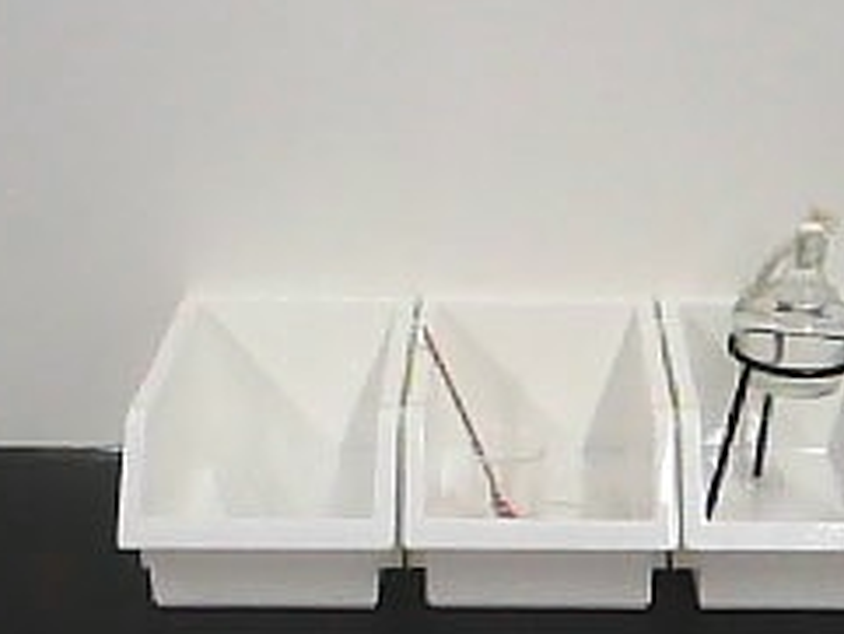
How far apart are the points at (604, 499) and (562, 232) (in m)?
0.18
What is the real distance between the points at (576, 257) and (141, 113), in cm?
29.2
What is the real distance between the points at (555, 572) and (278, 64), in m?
0.37
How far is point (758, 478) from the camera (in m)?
1.14
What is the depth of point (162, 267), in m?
1.13
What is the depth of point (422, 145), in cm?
110.0
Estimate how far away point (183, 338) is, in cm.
112.6
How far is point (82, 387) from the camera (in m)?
1.17
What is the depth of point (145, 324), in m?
1.15
